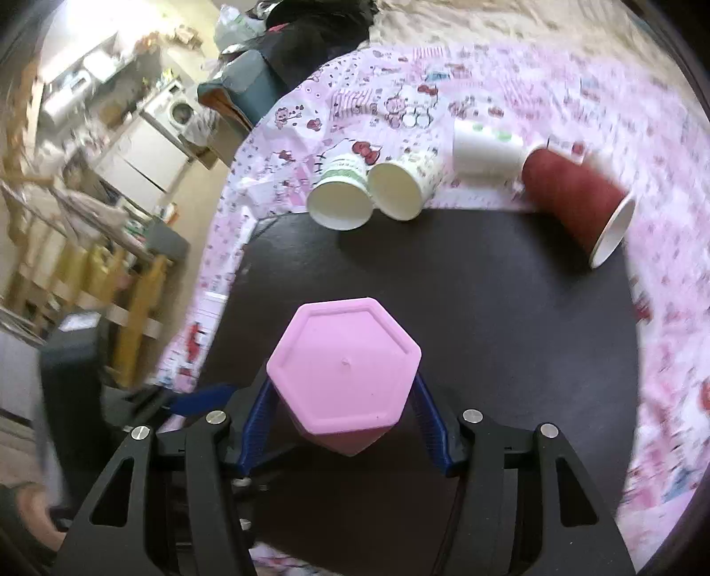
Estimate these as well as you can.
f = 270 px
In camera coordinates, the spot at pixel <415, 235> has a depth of 0.283 metres.
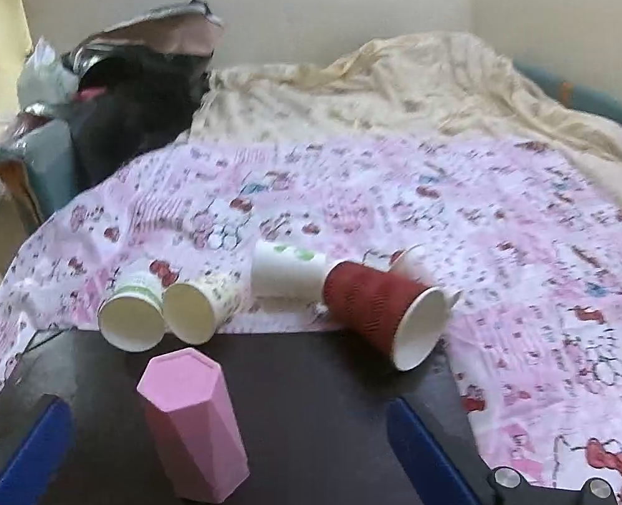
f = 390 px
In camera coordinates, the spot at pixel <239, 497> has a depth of 0.251 metres.
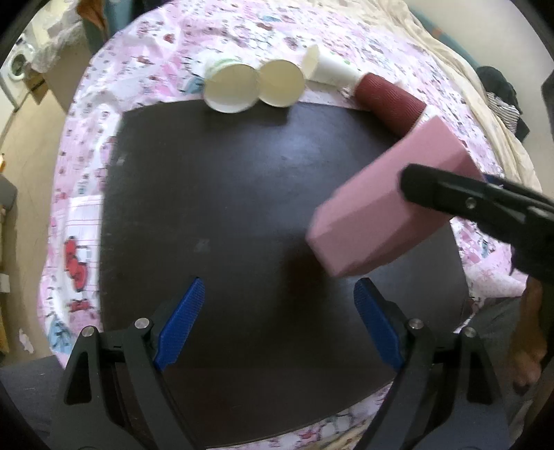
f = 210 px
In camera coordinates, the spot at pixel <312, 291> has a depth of 0.196 metres.
